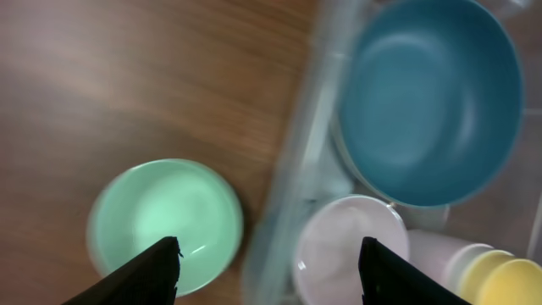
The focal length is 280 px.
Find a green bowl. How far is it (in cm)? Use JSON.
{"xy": [170, 198], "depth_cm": 27.4}
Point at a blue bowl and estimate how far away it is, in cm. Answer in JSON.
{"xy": [428, 122], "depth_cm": 30.7}
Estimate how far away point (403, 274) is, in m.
0.067
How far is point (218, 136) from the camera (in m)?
0.284
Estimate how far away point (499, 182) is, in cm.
37.3
